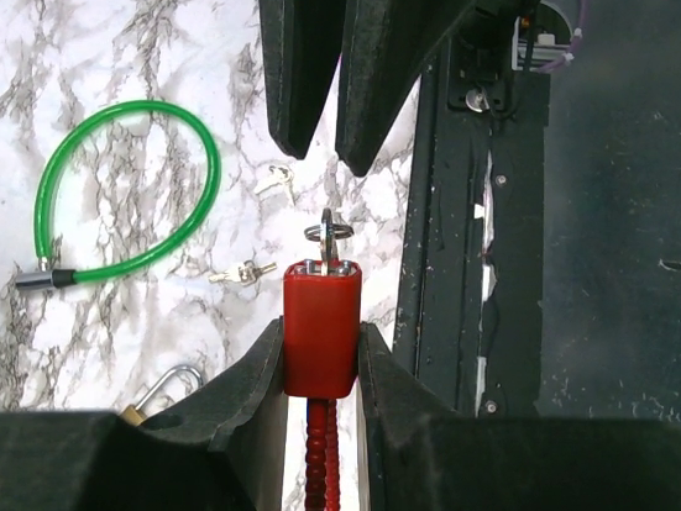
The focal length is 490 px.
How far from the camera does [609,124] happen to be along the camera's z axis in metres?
0.542

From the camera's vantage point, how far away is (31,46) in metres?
0.598

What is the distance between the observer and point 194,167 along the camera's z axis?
55.1 cm

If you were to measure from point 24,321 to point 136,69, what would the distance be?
31.5 cm

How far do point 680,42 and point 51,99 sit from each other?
74.1 cm

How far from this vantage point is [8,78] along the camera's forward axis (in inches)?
23.18

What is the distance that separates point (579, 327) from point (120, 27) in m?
0.632

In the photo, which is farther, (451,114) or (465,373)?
(451,114)

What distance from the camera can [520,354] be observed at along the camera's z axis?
486mm

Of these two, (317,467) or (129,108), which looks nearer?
(317,467)

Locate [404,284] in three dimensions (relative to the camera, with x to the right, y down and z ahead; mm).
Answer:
(68, 31, 512)

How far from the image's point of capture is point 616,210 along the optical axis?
519mm

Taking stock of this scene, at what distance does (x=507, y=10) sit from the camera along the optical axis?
1.549ft

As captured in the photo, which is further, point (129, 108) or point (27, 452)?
point (129, 108)

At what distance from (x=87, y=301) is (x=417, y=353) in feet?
1.170

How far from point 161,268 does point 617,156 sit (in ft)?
1.693

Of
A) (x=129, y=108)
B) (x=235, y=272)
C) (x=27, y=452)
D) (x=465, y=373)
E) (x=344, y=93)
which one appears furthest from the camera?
(x=129, y=108)

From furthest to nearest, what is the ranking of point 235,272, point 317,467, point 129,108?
point 129,108 > point 235,272 > point 317,467

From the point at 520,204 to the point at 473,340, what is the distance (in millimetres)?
157

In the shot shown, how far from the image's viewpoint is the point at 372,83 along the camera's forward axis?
3.79 inches

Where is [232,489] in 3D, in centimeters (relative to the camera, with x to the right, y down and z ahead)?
(-1.6, 3.6, 7.2)

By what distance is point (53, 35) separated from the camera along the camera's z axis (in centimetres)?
60.0

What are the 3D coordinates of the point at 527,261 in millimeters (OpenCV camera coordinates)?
(198, 6, 509)
